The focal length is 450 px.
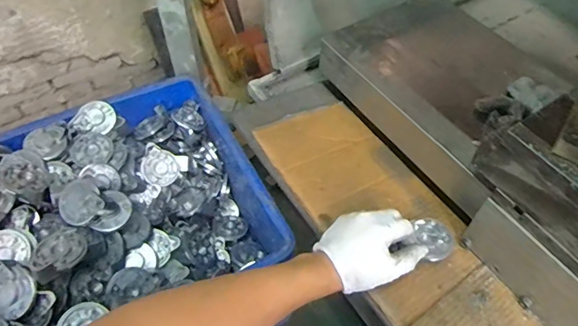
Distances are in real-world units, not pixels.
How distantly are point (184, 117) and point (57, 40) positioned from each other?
0.90m

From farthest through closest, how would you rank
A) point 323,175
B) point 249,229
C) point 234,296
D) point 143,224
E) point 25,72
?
1. point 25,72
2. point 249,229
3. point 143,224
4. point 323,175
5. point 234,296

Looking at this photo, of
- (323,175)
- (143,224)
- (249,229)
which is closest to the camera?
(323,175)

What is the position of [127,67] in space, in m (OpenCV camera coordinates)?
(-0.604, -0.357, 1.701)

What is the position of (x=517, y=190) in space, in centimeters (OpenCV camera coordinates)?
(24.8, 3.0, 48.2)

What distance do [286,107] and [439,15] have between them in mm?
299

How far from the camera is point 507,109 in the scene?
22.82 inches

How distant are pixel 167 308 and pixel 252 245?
0.42m

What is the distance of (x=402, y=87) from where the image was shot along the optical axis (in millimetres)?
644

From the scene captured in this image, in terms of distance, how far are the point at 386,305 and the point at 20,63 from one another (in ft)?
4.70

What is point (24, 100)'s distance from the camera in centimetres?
156.0

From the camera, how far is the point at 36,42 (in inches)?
56.62

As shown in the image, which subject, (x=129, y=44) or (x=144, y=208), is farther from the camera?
(x=129, y=44)

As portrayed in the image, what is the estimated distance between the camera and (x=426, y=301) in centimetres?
53.5

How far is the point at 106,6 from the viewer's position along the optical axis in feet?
4.82

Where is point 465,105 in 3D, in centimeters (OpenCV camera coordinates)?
(24.5, -8.0, 61.5)

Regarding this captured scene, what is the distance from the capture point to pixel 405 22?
28.35 inches

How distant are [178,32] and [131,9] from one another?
2.734 ft

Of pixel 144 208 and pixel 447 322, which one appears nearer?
pixel 447 322

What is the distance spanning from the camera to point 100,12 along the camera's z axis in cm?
147.0

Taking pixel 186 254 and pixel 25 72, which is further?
pixel 25 72

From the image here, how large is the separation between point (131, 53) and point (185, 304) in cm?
142.9

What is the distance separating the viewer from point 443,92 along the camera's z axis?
2.073 ft
